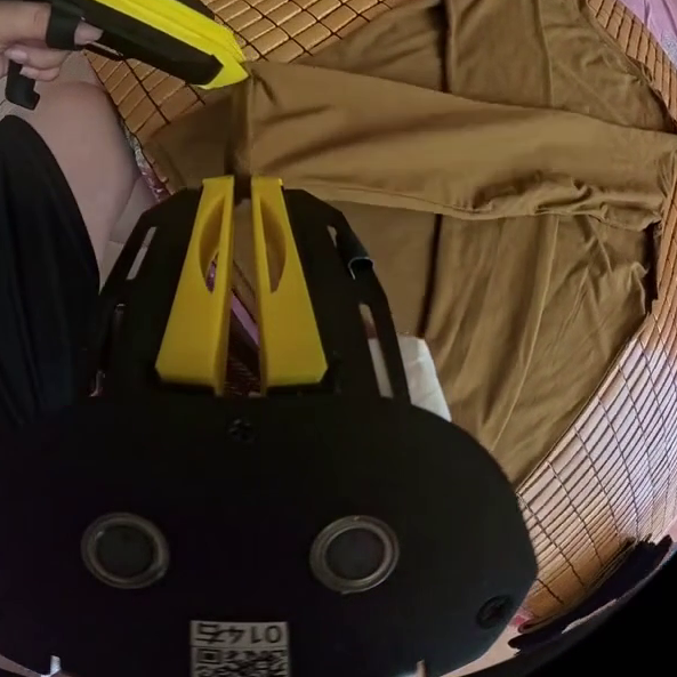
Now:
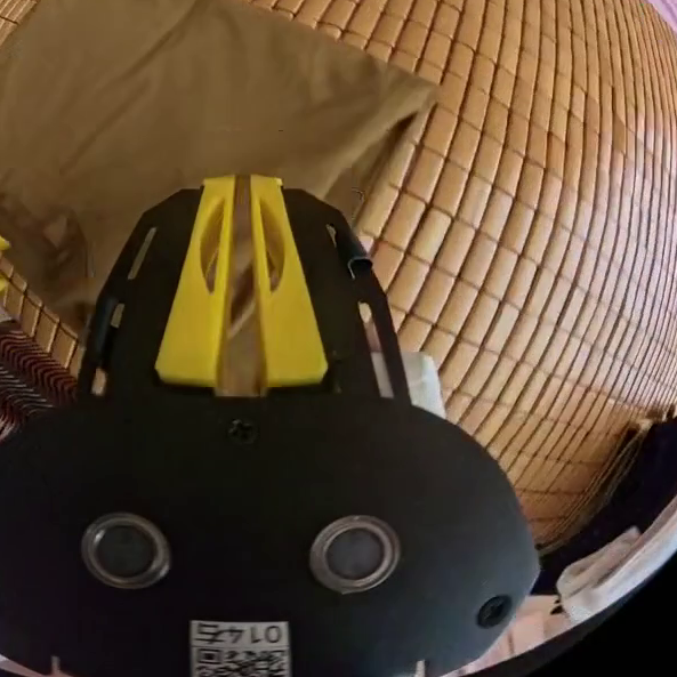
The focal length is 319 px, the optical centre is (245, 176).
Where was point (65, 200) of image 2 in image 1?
[472, 301]
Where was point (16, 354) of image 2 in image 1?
hidden
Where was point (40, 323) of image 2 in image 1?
hidden
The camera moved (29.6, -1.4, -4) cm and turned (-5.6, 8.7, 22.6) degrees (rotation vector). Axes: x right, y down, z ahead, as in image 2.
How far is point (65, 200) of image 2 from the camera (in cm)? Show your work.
In image 1: (472, 301)
Lens distortion: too large to triangulate
Depth by eye ≈ 24.5 cm
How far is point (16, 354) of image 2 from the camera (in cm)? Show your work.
In image 1: hidden, so can't triangulate
Depth by eye ≈ 34.6 cm
